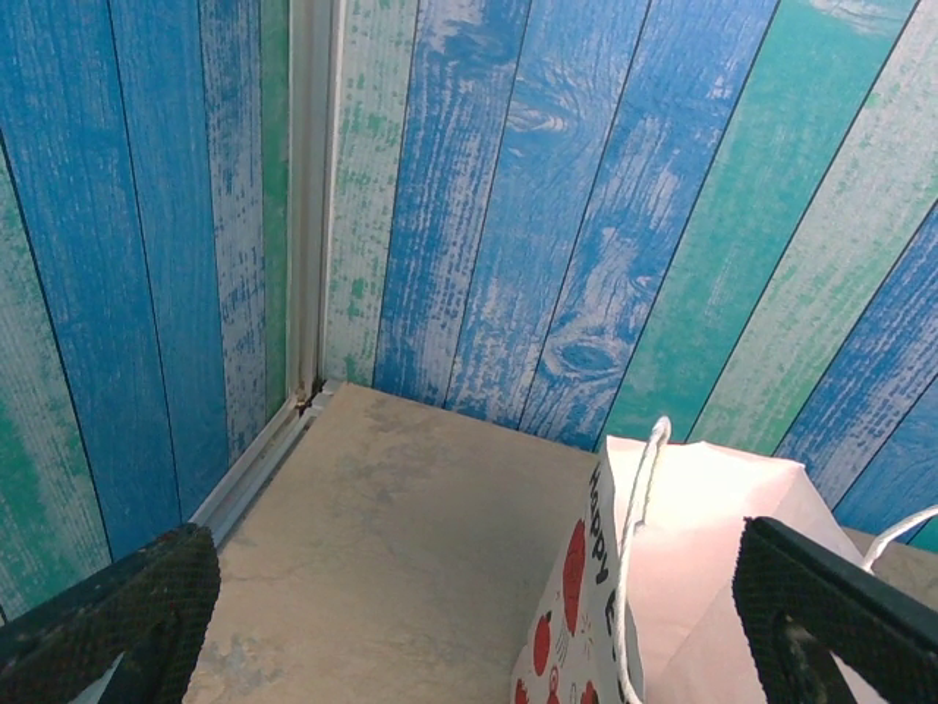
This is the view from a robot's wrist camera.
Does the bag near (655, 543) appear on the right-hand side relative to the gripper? Yes
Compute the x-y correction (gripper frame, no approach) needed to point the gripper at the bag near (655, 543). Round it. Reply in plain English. The alignment correction needed for the bag near (655, 543) in the end effector's frame is 11 centimetres right and 19 centimetres down.
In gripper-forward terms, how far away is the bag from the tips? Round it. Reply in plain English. Along the tool axis, the bag sits beyond the tool tip by 19 centimetres.
